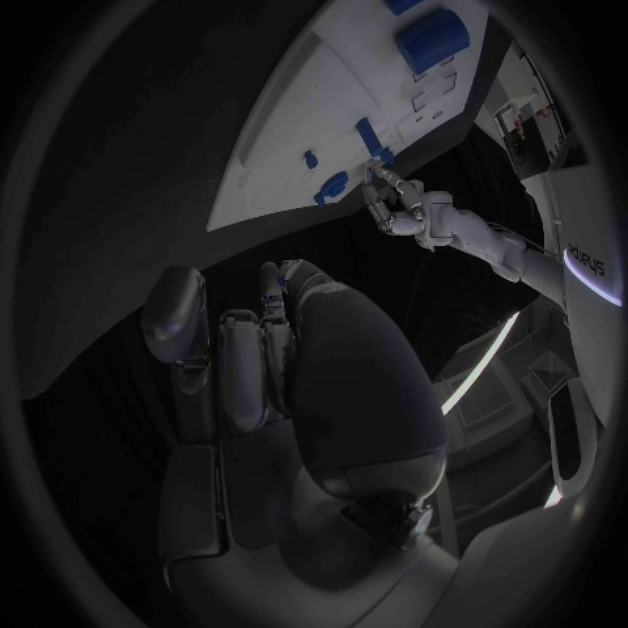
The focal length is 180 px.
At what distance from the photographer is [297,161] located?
0.17 m

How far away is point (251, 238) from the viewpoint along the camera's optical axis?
14.45 inches

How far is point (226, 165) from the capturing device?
0.461 ft

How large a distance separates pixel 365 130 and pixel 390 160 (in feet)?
0.55

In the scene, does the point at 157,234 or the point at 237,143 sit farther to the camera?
the point at 157,234

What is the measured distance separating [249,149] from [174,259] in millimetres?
185

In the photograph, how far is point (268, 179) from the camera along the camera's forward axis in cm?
19.9

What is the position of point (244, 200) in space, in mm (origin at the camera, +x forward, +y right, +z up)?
(208, -88, 121)

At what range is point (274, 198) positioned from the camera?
252 mm

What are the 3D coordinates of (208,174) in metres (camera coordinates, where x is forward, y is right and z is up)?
(0.136, -0.100, 0.110)

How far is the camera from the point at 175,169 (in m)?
0.10

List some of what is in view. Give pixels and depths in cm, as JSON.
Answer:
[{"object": "board", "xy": [281, 124], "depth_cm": 11.1}]

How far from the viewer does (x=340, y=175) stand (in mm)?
296

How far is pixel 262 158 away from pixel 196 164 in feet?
0.20

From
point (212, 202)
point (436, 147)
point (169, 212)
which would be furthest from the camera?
point (436, 147)

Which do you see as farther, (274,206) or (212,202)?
(274,206)

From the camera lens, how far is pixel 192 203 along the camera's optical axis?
15.4 cm

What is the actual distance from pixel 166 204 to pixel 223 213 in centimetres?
8.4
